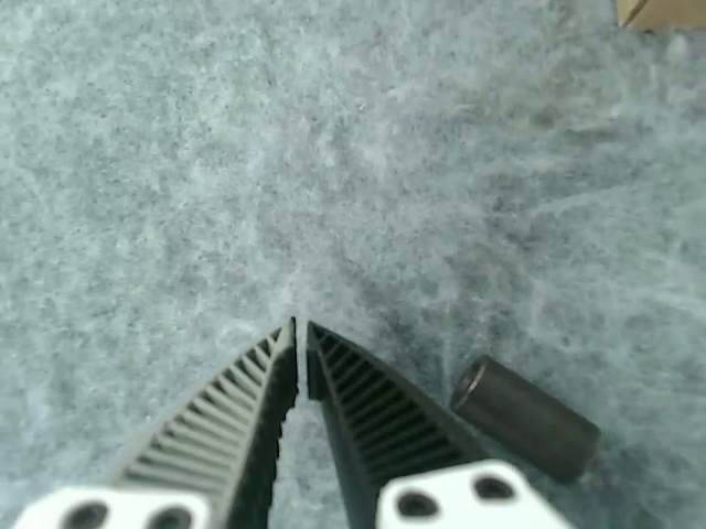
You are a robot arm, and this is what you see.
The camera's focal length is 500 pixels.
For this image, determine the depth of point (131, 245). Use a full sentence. The camera sees point (131, 245) at a depth of 15.3 cm.
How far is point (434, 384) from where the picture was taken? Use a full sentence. The camera is separated from point (434, 384) by 14.0 cm.
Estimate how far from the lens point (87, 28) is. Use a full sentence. Point (87, 28) sits 16.5 cm from the camera.
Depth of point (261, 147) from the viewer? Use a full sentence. In this image, the depth of point (261, 147) is roughly 15.4 cm.
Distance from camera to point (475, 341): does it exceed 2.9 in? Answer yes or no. Yes
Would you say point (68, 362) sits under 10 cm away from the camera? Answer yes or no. No
